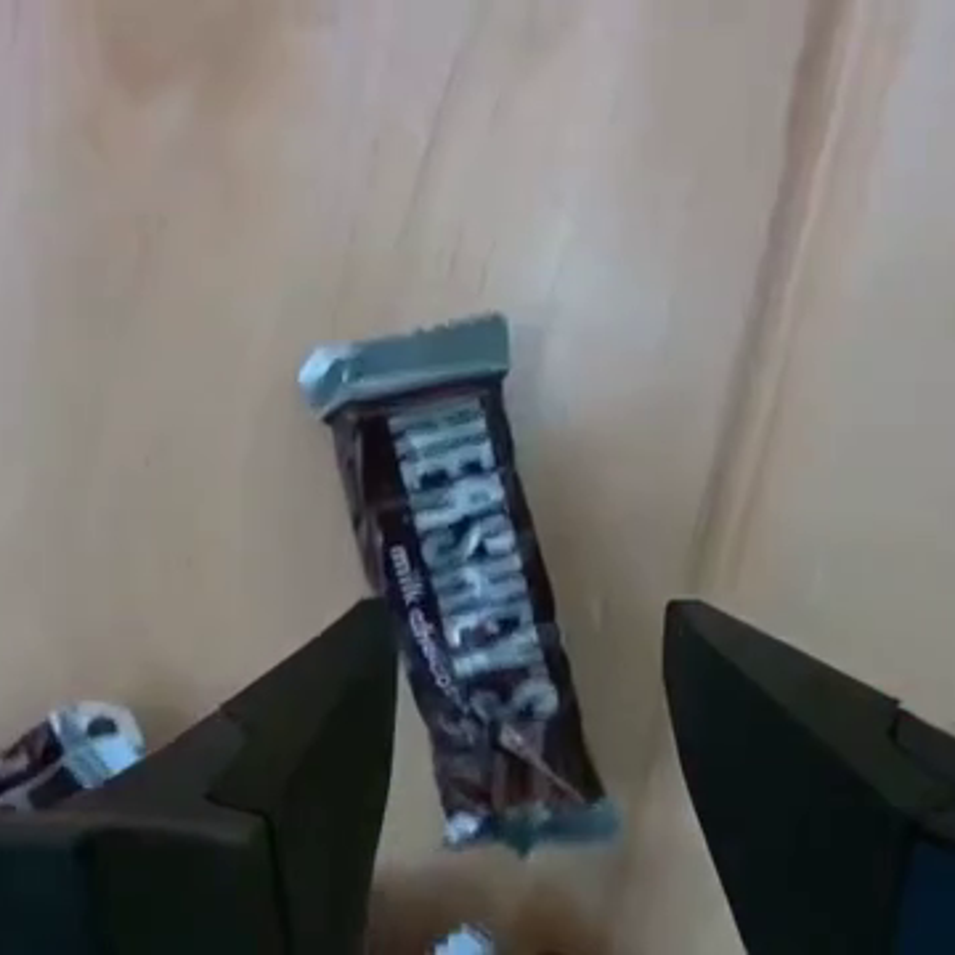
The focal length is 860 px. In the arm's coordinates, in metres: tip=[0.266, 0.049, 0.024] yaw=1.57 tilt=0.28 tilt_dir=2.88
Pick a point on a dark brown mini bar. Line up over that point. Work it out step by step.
Dark brown mini bar: pixel (462, 598)
Where the gripper would land: (512, 600)
Error right in the picture ≈ -0.007 m
Error up in the picture ≈ 0.001 m
Picture right, in the arm's axes = (cos(yaw), sin(yaw)) = (cos(1.57), sin(1.57)) = (0.001, 1.000)
Picture up, in the arm's axes = (-sin(yaw), cos(yaw)) = (-1.000, 0.001)
Move = error right × picture right + error up × picture up = -0.007 × (0.001, 1.000) + 0.001 × (-1.000, 0.001) = (-0.001, -0.007) m
Target = tip + move = (0.266, 0.049) + (-0.001, -0.007) = (0.265, 0.042) m
Length of the move = √((-0.001)² + (-0.007)²) = 0.007 m
Lined up before moving (within 0.02 m)? 0.007 < 0.02, so yes
